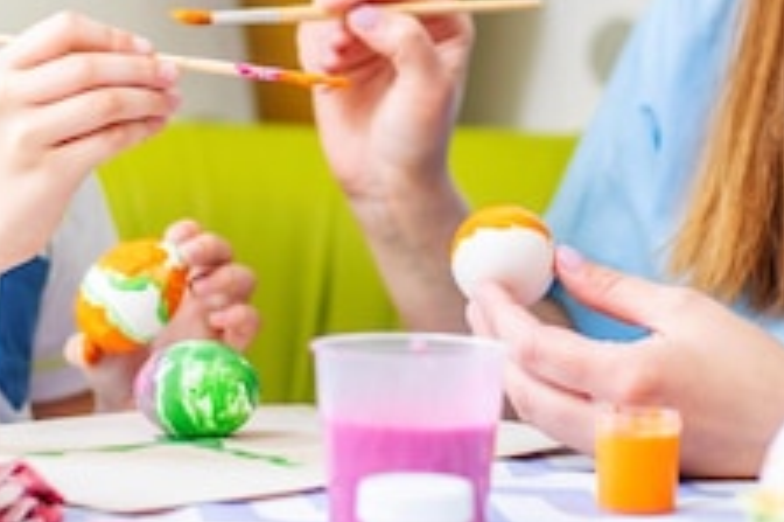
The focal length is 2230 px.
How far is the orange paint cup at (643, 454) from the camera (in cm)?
131.3
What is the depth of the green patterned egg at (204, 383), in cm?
152.4
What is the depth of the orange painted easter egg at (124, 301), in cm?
166.0
